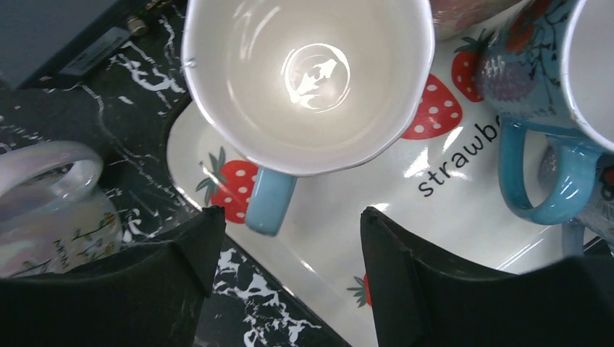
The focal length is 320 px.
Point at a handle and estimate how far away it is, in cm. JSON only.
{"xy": [274, 186], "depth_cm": 12.6}
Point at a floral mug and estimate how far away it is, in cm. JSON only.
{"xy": [60, 225], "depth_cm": 19.6}
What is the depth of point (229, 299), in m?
0.26
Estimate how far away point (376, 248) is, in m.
0.12
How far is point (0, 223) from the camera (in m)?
0.17
